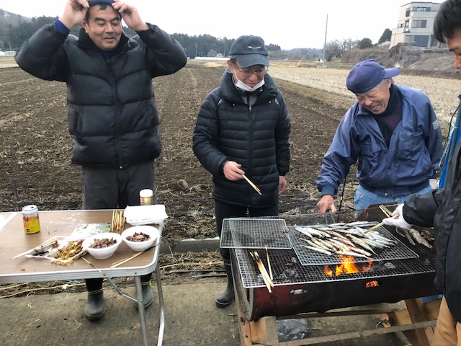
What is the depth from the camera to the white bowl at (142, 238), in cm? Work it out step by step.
Opposite edges: (121, 236), (158, 236)
Actual size parallel to the image plane ≈ 27.2 cm
Size in pixels = 158 − 121 = 37 px
Focal length ≈ 350 px
Depth = focal length × actual size / size in pixels = 350 × 27.2 / 37 = 257.3 cm
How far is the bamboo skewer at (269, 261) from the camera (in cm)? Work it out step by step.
Opposite edges: (265, 246), (271, 280)
Actual size parallel to the image plane ≈ 22.7 cm
Size in pixels = √((271 − 265)² + (280 − 246)²) = 35 px
Depth = focal length × actual size / size in pixels = 350 × 22.7 / 35 = 227.0 cm
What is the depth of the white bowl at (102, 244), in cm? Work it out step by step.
Opposite edges: (83, 248), (122, 238)
Actual size parallel to the image plane ≈ 26.8 cm
Size in pixels = √((122 − 83)² + (248 − 238)²) = 40 px
Depth = focal length × actual size / size in pixels = 350 × 26.8 / 40 = 234.5 cm
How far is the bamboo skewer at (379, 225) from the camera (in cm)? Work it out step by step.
Opposite edges: (365, 232), (397, 215)
Actual size parallel to the image plane ≈ 28.4 cm
Size in pixels = √((397 − 365)² + (232 − 215)²) = 36 px
Depth = focal length × actual size / size in pixels = 350 × 28.4 / 36 = 276.1 cm
